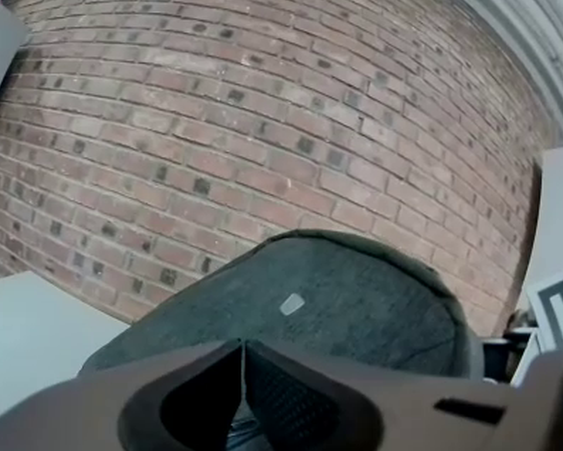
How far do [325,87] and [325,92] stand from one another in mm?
17

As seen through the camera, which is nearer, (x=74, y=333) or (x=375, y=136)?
(x=74, y=333)

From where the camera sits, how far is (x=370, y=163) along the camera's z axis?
54.6cm

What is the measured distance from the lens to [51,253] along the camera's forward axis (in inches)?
15.26

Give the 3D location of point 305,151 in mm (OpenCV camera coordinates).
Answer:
(61, -179, 510)

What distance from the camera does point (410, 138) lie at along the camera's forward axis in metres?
0.57

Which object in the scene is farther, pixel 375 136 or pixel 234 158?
pixel 375 136

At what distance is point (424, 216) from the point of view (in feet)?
1.94

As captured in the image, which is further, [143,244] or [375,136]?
[375,136]

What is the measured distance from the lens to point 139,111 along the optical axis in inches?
16.70

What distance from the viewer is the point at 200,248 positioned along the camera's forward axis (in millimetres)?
476

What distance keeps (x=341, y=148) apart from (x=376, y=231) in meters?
0.23

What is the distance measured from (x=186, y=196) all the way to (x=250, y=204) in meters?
0.15

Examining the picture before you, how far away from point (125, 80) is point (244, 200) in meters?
0.46

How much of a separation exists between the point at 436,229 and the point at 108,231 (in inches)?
36.00

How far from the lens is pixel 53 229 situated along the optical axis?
0.39 m

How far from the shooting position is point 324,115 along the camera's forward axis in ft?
1.69

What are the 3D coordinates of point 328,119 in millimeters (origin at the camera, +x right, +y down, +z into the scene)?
(123, -264, 517)

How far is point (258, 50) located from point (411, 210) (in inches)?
23.30

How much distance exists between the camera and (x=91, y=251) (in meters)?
0.42

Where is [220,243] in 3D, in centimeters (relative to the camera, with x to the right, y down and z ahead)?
(-14.2, 4.2, 48.4)
